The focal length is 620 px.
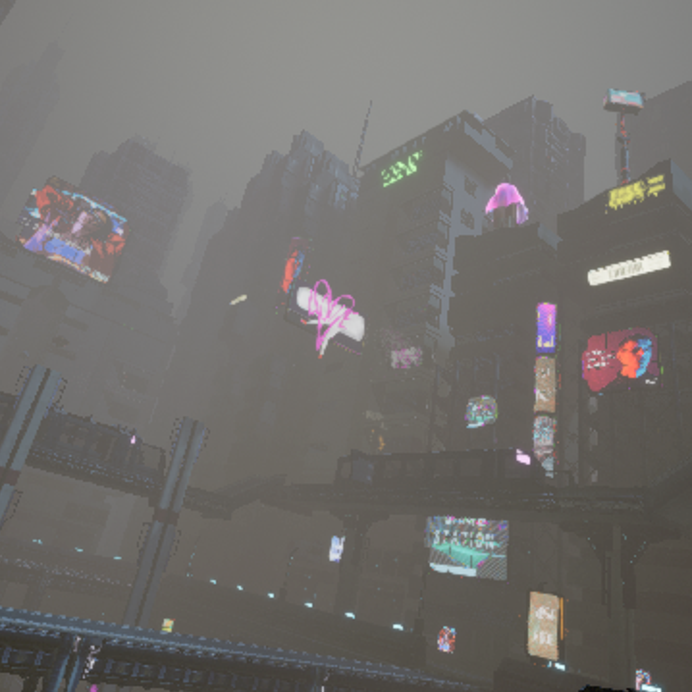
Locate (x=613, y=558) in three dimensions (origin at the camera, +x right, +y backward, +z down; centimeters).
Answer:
(1710, -4261, 1305)

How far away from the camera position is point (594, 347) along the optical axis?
55316 millimetres

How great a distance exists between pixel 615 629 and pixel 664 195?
37135mm

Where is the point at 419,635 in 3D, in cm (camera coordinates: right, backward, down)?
(541, -5047, 2105)

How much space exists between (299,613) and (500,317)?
35380 mm

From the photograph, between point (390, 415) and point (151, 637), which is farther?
point (390, 415)

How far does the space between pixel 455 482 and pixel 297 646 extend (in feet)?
68.0

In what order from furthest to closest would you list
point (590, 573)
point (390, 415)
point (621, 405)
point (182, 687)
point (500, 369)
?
point (390, 415) → point (500, 369) → point (621, 405) → point (590, 573) → point (182, 687)

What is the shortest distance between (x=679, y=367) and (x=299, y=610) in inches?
1538

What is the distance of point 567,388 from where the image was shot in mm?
70394

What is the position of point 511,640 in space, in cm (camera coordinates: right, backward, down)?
(1335, -5480, 2319)

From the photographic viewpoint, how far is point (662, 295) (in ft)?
182

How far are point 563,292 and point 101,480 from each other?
4695 centimetres

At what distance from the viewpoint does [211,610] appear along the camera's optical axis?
6944 centimetres

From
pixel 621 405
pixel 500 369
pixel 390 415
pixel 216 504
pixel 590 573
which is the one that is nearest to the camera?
pixel 590 573

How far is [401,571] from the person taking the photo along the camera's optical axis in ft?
236

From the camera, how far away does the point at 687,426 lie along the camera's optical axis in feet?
166

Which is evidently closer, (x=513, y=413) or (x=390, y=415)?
(x=513, y=413)

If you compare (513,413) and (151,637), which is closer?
(151,637)

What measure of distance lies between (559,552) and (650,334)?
1940 centimetres

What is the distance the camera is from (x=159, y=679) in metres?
31.0

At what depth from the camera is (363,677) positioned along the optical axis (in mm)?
38683

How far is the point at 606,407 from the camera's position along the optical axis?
53118mm
